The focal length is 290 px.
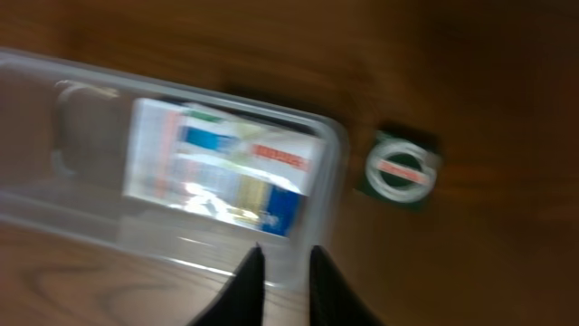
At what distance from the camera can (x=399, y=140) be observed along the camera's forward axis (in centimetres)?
27.3

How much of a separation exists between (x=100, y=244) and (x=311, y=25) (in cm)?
33.5

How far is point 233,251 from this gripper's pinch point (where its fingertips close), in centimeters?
24.5

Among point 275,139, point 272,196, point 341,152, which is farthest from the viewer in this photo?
point 341,152

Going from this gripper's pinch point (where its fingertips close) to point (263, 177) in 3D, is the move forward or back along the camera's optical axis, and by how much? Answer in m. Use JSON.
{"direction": "forward", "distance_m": 0.161}

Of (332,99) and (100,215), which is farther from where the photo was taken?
(100,215)

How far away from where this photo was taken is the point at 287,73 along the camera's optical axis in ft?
0.978

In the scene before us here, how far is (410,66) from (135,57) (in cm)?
28.4

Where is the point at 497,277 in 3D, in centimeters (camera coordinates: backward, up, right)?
(-30.2, -12.0, 21.8)

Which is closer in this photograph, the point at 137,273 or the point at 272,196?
the point at 272,196

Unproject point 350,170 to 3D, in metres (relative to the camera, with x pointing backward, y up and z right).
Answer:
(-0.304, -0.009, 0.066)

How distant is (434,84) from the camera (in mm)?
288

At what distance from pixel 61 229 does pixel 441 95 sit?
0.443 metres

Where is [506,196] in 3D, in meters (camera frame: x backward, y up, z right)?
(-0.293, -0.036, 0.221)

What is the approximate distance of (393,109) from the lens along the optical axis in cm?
29.4

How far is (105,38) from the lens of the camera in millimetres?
310

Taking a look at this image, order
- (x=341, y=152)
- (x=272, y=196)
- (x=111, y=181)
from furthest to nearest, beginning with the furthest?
(x=111, y=181) > (x=341, y=152) > (x=272, y=196)

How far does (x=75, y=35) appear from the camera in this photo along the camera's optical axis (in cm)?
31.3

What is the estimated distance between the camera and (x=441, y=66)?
0.285 m

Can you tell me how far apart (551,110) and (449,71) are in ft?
0.341

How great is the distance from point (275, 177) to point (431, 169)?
0.159 m

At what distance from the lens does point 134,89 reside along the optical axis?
313mm

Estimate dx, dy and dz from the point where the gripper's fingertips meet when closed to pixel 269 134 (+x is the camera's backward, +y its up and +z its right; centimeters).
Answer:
(-15.7, 5.8, -1.5)

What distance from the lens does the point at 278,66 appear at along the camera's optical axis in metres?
0.298

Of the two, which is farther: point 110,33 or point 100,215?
point 100,215

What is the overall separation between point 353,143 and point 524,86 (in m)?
0.171

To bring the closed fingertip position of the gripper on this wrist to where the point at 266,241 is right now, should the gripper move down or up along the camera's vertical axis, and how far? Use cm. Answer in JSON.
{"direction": "down", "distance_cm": 5.2}
